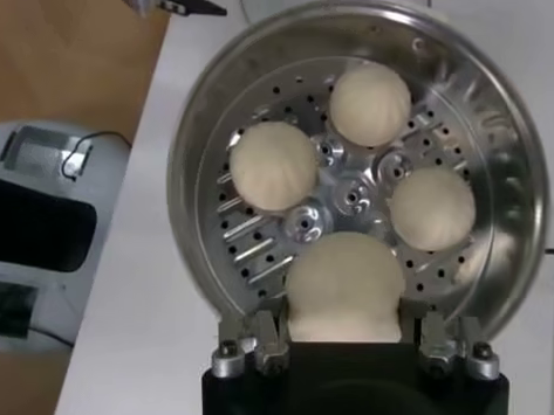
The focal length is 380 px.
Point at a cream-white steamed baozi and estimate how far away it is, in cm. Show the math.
Position in the image: (274, 158)
Edge pixels: (273, 122), (273, 209)
Span in pixels = 209 − 122 = 87 px
Actual span ≈ 7.4 cm
Distance = focal length × actual span / span in pixels = 380 × 7.4 / 87 = 32.3 cm
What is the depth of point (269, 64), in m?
0.353
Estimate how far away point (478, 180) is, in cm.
34.7
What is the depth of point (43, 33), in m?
1.239
